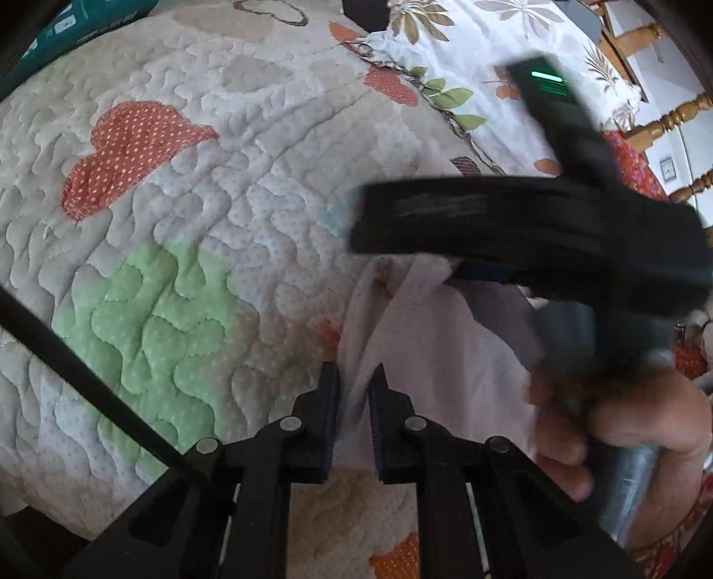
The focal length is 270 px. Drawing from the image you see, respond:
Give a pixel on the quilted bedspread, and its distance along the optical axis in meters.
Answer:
(187,223), 0.111 meters

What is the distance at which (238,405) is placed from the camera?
105 millimetres

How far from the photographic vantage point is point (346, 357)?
0.127 metres

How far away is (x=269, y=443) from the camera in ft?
0.219

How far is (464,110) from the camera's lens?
0.318m

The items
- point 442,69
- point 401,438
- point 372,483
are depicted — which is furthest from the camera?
point 442,69

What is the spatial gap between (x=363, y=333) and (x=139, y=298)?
11.1cm

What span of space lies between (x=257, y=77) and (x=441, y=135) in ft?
0.820

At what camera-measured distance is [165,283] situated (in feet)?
0.325

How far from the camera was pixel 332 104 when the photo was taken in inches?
8.00

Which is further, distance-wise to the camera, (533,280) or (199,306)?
(199,306)

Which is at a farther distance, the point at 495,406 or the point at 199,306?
the point at 495,406

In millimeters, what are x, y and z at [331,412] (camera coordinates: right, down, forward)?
(-7, 38, 86)

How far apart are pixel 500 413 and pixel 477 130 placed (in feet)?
1.291

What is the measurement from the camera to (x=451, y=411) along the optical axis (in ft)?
0.529

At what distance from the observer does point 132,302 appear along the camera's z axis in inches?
3.46

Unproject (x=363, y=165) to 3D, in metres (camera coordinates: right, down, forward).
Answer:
(0.009, -0.110, 0.209)

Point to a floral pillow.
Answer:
(513, 58)

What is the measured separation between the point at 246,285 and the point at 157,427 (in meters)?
0.079
